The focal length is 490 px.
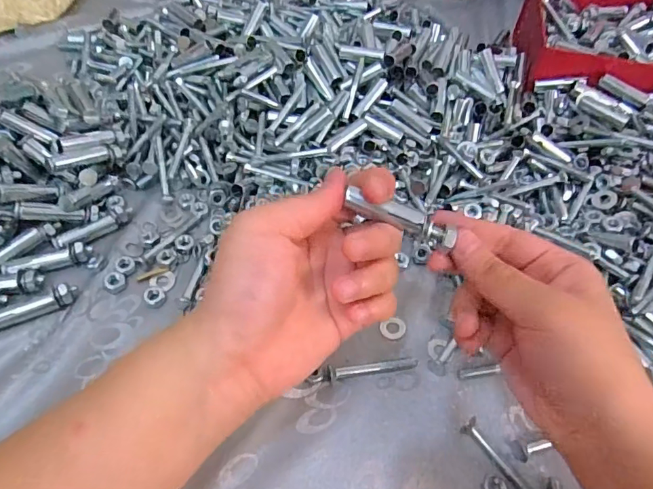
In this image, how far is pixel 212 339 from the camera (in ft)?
0.613

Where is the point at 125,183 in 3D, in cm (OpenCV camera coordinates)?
(-15.7, -4.7, 37.9)

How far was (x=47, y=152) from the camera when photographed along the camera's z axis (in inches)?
13.88

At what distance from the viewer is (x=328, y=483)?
25.3cm

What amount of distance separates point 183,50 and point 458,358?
0.346m

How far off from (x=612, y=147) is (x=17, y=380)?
1.418ft

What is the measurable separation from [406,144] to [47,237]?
0.277 metres

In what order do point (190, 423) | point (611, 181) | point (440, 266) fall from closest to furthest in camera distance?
1. point (190, 423)
2. point (440, 266)
3. point (611, 181)

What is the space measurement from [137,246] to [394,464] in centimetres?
22.1

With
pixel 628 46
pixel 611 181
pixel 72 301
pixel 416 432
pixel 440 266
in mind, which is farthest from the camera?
pixel 628 46

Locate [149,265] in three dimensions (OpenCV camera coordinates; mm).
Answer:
(-121, 14, 333)

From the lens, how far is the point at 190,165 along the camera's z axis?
0.385m

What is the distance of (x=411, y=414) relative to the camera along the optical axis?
0.279m

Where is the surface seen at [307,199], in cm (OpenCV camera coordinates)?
(-0.8, -2.0, 21.2)

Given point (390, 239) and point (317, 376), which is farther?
point (317, 376)

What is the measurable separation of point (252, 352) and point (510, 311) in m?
0.114

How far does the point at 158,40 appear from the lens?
0.451 m

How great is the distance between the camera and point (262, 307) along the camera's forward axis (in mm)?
195

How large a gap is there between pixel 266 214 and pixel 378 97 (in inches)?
9.69

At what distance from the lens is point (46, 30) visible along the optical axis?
515 mm

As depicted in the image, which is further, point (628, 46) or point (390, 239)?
point (628, 46)

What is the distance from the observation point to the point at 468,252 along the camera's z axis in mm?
227

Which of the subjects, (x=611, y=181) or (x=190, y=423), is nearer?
(x=190, y=423)
